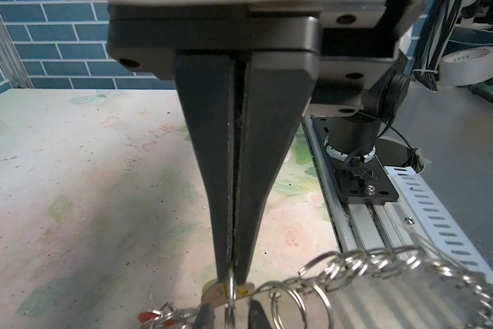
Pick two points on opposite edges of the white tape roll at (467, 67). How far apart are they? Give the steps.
Actual size: about 7.2 cm
Opposite edges: (464, 50), (469, 84)
Size in the image = sqrt((469 - 464)^2 + (84 - 50)^2) = 34 px
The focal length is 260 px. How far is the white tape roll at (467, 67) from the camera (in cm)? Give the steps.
Depth = focal length * actual size / size in the image = 260 * 7.2 / 34 = 55.1 cm
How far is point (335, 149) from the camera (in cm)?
36.4
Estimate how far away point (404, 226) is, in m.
0.291
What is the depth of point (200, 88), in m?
0.070
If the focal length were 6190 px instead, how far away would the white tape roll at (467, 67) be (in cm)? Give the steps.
Depth = focal length * actual size / size in the image = 6190 * 7.2 / 34 = 1310.8 cm
